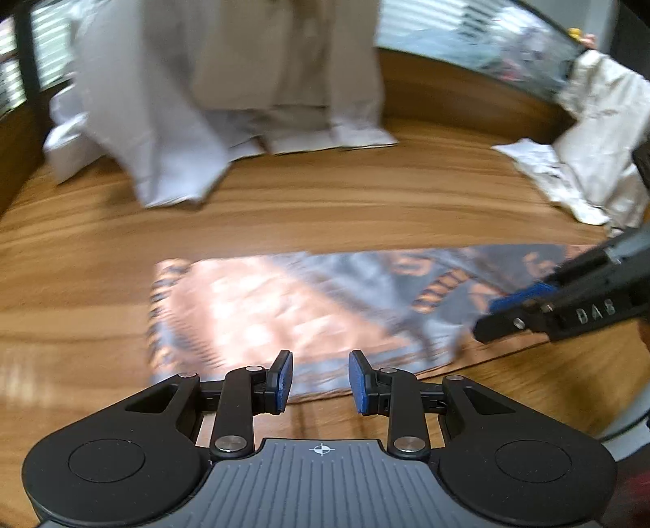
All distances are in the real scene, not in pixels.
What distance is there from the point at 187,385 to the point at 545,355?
301 mm

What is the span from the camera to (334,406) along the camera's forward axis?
7.64 inches

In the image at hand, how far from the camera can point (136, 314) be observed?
0.214 m

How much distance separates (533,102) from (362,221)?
2.039 feet

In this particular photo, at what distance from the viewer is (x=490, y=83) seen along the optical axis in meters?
0.474

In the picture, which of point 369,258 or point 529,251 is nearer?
point 369,258

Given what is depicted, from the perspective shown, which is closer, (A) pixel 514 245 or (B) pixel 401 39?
(A) pixel 514 245

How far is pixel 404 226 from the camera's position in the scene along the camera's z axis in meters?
0.313

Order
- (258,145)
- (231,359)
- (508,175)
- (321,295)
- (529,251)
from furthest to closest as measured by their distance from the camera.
(508,175), (258,145), (529,251), (321,295), (231,359)

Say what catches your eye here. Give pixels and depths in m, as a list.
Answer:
- wooden table (325, 203): 0.322 m

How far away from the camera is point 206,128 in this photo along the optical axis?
32.5cm

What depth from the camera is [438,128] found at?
0.518 metres

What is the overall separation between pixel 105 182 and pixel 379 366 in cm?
39.9

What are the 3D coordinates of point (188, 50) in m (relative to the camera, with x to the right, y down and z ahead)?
(-0.177, -0.302, 0.285)

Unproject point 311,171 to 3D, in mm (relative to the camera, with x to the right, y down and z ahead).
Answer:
(-14, -134, 358)

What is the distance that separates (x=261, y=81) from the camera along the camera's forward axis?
0.346 metres

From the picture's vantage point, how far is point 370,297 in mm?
253

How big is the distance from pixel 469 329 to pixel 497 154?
436 millimetres
